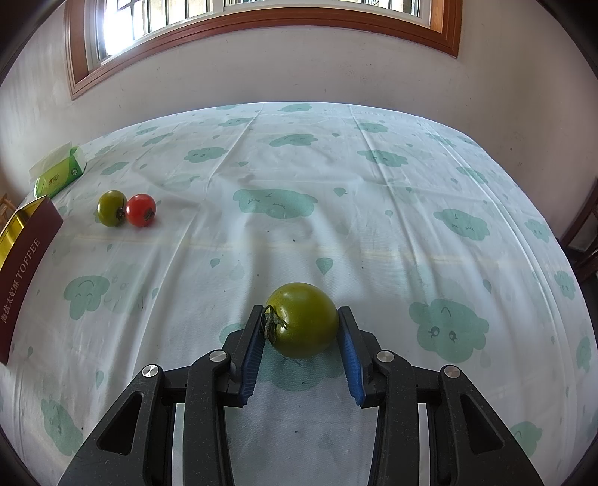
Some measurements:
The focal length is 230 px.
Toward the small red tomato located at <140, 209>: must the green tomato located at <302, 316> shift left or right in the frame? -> Left
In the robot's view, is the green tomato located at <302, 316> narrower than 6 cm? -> Yes
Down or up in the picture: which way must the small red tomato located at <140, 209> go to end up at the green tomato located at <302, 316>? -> Down
